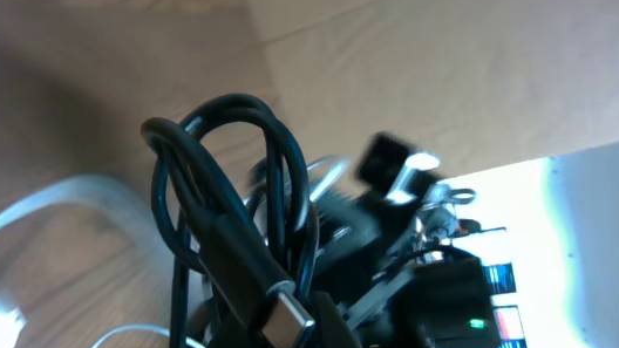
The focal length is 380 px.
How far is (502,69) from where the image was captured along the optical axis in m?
0.759

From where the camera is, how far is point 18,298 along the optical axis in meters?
0.270

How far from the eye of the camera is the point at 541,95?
0.760 metres

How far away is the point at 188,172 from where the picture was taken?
99 millimetres

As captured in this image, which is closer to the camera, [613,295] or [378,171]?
[378,171]

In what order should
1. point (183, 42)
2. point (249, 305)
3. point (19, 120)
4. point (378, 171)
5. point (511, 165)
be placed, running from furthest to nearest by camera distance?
point (511, 165), point (183, 42), point (19, 120), point (378, 171), point (249, 305)

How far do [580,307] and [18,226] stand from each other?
3.208 meters

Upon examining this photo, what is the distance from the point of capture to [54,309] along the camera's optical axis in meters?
0.293

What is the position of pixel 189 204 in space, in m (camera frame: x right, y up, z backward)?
(-0.030, -0.008, -0.094)

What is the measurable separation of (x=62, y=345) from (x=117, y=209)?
5.18 inches

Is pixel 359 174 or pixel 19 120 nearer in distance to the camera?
pixel 359 174

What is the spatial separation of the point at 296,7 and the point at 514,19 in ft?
1.381

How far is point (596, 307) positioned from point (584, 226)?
1.922 ft

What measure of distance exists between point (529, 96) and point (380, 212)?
0.667m

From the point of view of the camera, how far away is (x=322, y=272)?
230mm

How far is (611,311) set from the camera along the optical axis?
101.25 inches

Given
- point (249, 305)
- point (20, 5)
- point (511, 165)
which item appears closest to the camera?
point (249, 305)

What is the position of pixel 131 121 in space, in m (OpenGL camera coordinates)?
(-0.202, 0.060, -0.420)

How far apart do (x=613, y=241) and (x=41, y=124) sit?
304.6 centimetres

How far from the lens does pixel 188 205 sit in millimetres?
94

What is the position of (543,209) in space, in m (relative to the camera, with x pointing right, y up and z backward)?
(1.490, -0.225, -2.498)

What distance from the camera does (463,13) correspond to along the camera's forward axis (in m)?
0.740

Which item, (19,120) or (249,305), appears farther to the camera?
(19,120)
